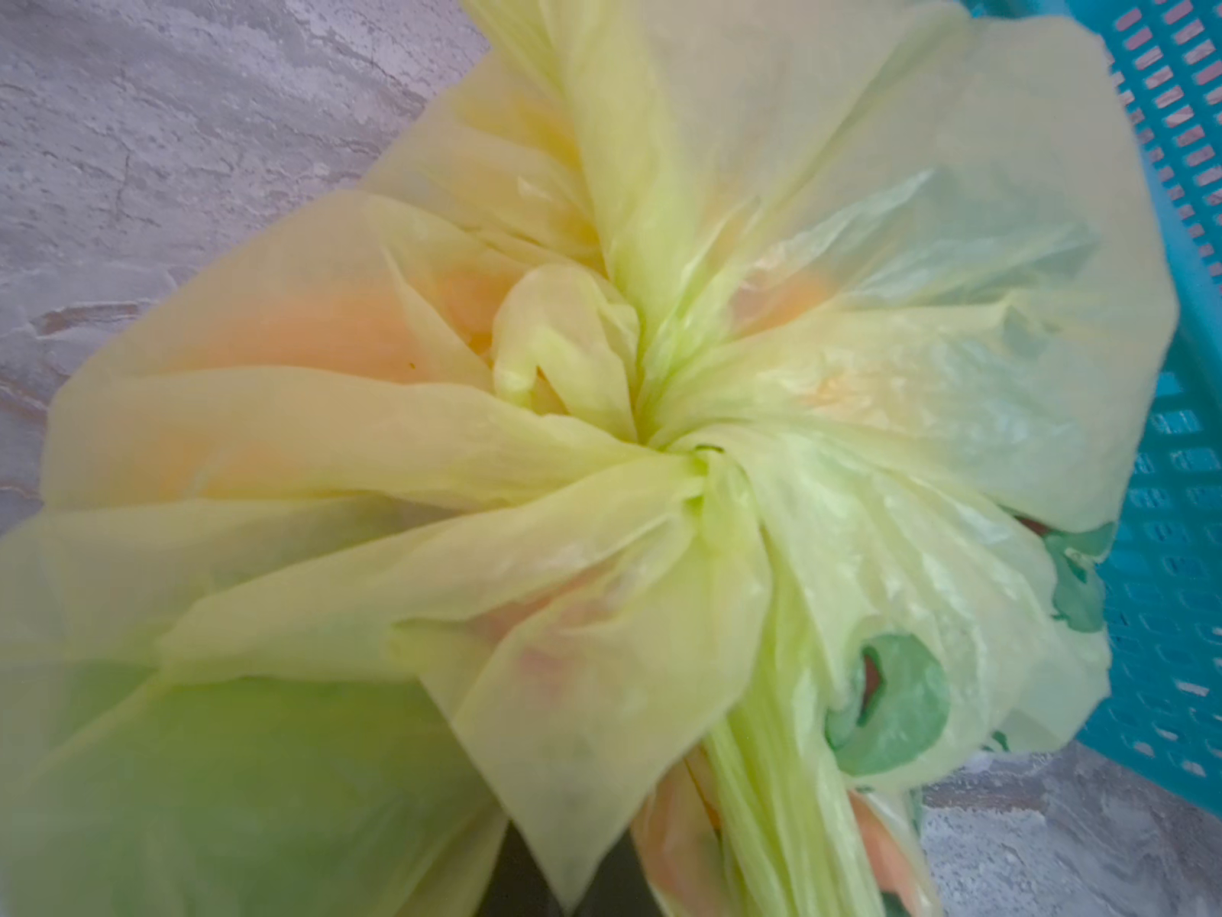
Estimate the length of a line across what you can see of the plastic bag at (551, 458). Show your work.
Real size ≈ 23.8 cm
Edges: (43, 458), (1131, 458)
Size in pixels = 1131 - 43 = 1088 px
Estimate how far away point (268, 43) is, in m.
0.171
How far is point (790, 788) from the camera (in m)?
0.085
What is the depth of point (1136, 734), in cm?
19.0
